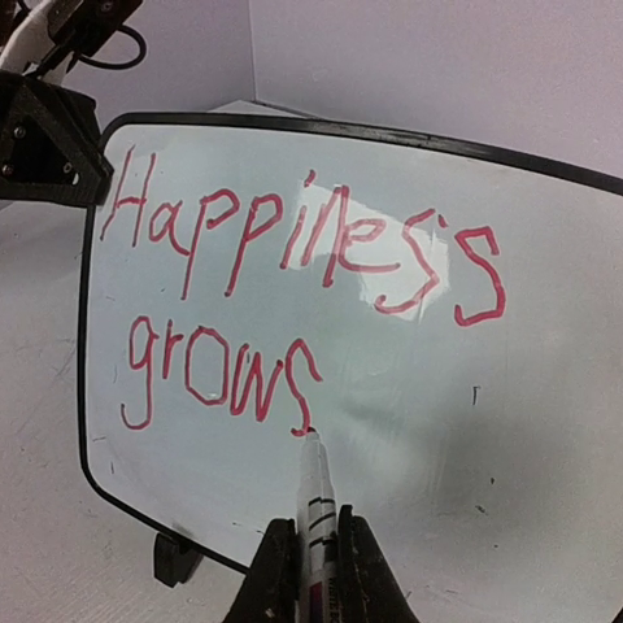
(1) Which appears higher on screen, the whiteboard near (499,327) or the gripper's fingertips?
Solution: The whiteboard near (499,327)
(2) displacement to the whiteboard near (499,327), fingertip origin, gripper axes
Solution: Right 60 millimetres; up 20 millimetres; forward 64 millimetres
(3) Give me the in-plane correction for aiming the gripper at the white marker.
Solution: Left 2 millimetres; up 9 millimetres
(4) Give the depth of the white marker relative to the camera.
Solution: 89 millimetres
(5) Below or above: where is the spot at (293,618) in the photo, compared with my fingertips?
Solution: Below
